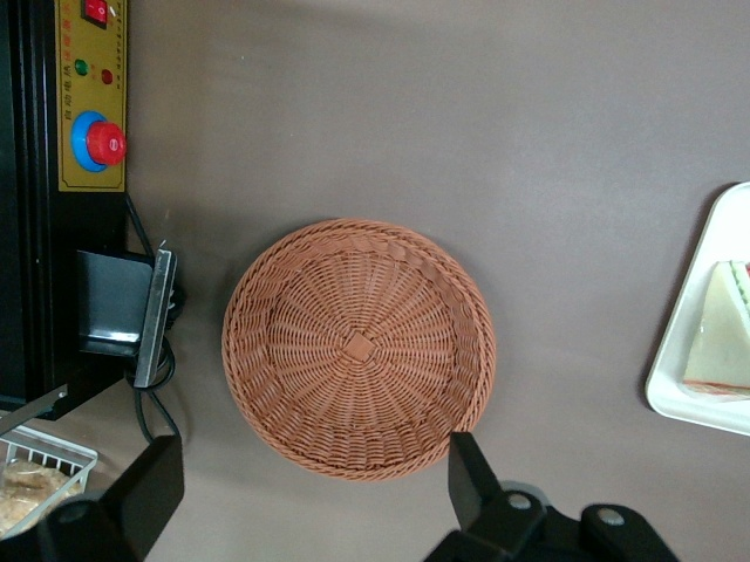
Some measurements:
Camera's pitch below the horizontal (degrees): 78 degrees
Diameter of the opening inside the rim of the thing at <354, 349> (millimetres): 272 mm
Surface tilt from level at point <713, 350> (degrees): 83 degrees
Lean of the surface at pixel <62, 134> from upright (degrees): 3 degrees
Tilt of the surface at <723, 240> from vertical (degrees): 90 degrees
